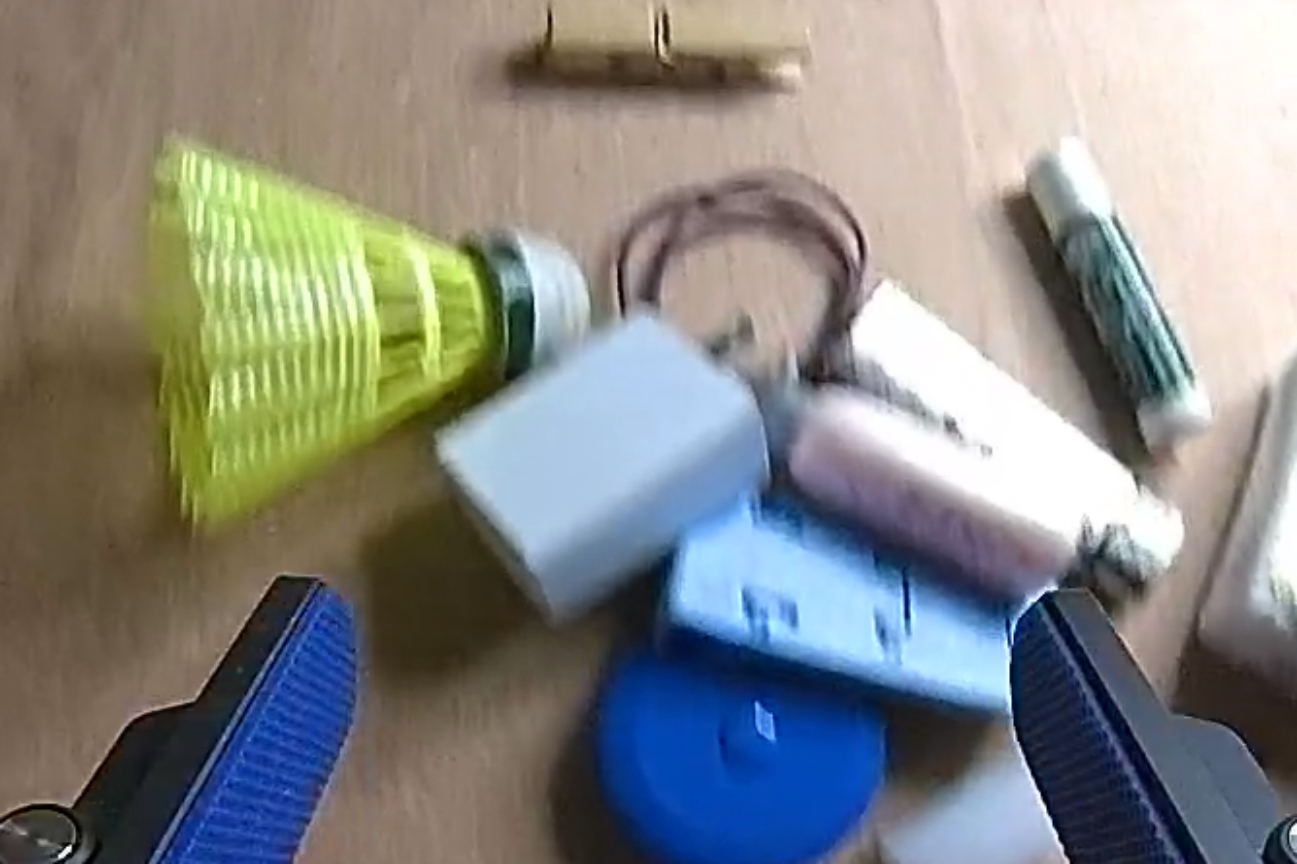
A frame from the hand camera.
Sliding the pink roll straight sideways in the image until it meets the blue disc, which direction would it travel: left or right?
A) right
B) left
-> B
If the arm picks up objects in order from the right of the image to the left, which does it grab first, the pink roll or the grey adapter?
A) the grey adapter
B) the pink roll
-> B
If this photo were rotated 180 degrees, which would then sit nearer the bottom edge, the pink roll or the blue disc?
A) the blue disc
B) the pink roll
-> B
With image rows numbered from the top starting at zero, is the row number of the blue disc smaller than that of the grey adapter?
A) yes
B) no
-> B
